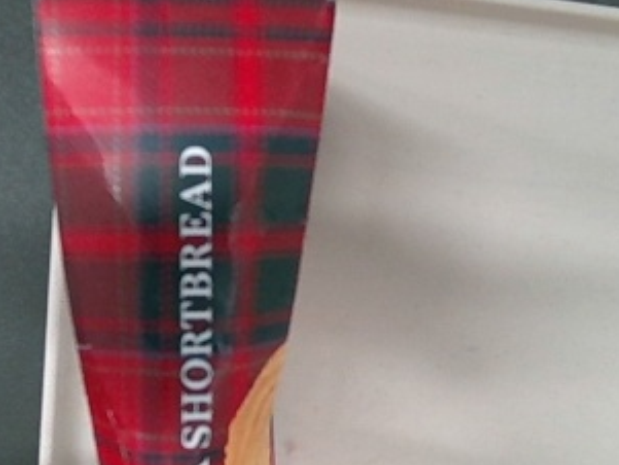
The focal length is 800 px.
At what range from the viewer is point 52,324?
0.207 metres

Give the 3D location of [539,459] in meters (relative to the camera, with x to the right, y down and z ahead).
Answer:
(0.069, 0.069, 0.244)

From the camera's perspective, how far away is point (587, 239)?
239 mm

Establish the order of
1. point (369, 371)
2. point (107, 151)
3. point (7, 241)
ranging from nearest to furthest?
1. point (107, 151)
2. point (7, 241)
3. point (369, 371)

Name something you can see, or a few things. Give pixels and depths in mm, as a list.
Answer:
- red cookie box (188, 315): 98 mm

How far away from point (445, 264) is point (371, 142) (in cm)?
4.1

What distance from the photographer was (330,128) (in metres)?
0.218

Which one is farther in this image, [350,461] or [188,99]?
[350,461]

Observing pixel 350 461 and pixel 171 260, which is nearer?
pixel 171 260

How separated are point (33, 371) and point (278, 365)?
122mm

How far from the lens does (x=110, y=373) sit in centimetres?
10.0

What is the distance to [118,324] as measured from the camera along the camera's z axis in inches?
3.87

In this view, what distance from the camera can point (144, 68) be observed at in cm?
9.4

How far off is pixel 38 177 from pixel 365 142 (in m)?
0.088

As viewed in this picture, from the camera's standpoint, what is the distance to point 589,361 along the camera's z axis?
244mm

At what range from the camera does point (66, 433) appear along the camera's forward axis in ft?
0.694

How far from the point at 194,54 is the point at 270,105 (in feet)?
0.037

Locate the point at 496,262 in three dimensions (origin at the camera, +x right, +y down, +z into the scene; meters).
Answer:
(0.053, 0.009, 0.233)
